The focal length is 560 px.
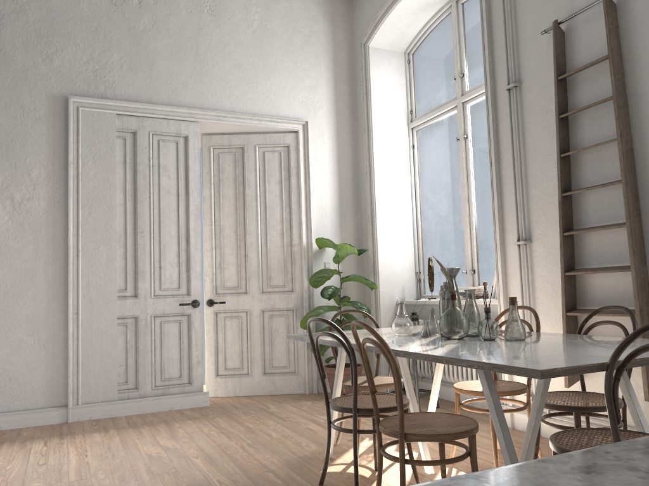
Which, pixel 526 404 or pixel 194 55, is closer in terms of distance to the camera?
pixel 526 404

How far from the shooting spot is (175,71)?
221 inches

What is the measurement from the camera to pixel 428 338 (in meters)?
3.00

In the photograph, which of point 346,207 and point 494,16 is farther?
point 346,207

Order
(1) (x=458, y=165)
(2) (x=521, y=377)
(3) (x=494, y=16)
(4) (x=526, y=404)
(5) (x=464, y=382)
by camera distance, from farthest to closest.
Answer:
(1) (x=458, y=165) > (3) (x=494, y=16) > (2) (x=521, y=377) > (5) (x=464, y=382) > (4) (x=526, y=404)

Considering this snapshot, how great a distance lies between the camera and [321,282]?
19.6ft

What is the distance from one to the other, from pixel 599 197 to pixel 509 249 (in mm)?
846

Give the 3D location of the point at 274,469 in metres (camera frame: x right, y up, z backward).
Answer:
(-0.30, -1.33, -3.36)

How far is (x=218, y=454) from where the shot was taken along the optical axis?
3.74m

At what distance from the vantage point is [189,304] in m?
5.40

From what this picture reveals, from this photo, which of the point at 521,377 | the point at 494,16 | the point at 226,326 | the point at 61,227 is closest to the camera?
the point at 521,377

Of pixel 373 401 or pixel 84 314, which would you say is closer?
pixel 373 401

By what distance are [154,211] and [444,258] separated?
2.92m

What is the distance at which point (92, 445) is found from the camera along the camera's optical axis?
4076 mm

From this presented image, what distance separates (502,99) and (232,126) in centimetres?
284

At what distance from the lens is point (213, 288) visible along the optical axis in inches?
234

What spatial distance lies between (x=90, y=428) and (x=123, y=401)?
48 centimetres

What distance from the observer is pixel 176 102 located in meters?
5.58

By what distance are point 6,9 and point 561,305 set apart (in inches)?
207

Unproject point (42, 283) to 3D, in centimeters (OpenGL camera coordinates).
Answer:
(-248, -32, -494)

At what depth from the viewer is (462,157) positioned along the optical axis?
17.8ft

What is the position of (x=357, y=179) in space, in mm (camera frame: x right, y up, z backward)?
(377, 777, -6372)

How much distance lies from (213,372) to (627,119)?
4419 mm
